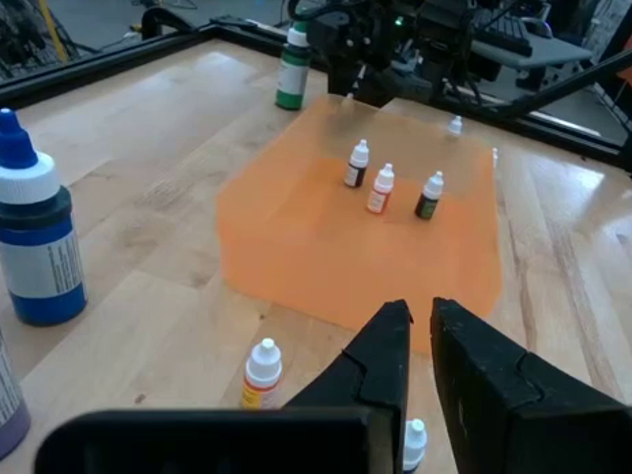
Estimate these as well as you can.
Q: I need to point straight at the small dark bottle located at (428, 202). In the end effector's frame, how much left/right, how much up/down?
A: 1.5 inches to the right and 2.4 inches down
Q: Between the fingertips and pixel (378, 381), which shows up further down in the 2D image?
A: pixel (378, 381)
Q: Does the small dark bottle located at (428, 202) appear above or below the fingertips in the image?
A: above
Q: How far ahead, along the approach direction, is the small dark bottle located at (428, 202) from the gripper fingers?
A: about 12.3 inches
